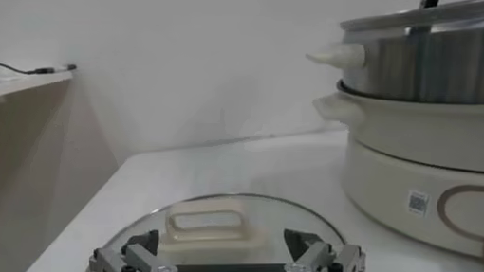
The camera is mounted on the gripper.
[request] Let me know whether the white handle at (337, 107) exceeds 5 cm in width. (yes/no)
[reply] No
